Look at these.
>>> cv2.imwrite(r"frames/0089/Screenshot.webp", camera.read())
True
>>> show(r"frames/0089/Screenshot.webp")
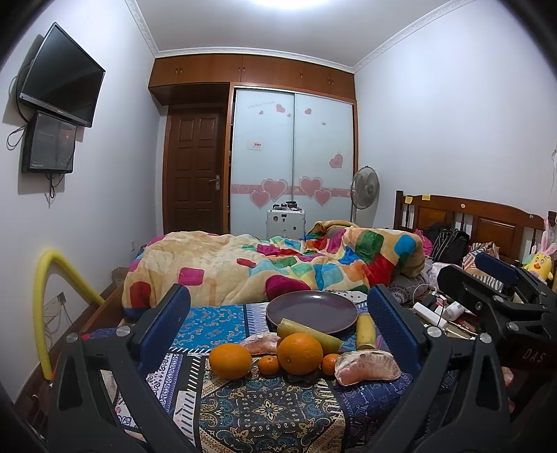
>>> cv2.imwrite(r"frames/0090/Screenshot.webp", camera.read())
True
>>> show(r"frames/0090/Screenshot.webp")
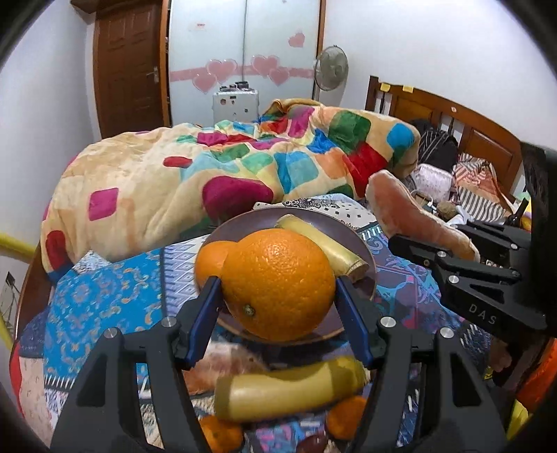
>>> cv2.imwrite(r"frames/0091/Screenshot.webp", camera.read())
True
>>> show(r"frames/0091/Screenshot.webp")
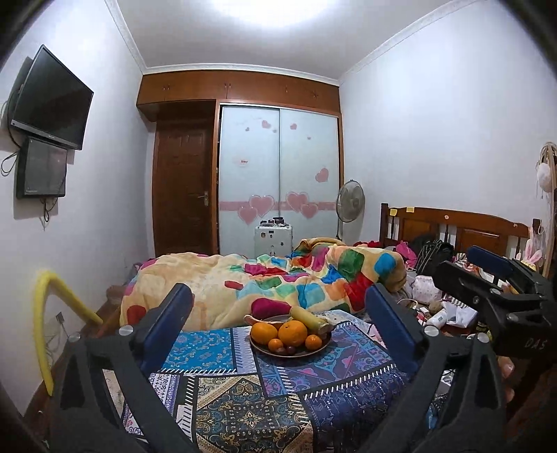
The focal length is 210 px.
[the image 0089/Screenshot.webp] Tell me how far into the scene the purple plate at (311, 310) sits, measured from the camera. 0.45 m.
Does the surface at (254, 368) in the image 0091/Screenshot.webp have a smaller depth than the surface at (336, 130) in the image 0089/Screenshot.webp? Yep.
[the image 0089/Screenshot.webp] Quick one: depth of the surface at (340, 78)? 2.21 m.
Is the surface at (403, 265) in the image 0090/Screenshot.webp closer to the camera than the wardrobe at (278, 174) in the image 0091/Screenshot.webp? Yep.
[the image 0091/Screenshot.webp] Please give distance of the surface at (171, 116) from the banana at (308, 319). 2.95 m.
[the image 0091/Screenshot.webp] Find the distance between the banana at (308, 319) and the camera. 0.45 m.
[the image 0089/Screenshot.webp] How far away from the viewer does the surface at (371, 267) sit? 0.82 m.
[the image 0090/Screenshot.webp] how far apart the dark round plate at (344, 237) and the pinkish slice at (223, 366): 0.20 m.
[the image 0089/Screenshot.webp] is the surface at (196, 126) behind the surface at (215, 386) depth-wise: Yep.
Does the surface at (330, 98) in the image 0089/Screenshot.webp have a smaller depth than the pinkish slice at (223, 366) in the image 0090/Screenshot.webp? Nope.
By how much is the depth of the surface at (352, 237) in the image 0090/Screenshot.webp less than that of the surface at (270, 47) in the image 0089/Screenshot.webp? 1.63 m.
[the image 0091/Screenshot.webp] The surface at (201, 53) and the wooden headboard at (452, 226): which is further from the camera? The surface at (201, 53).
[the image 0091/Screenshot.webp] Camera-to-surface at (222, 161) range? 2.21 m.
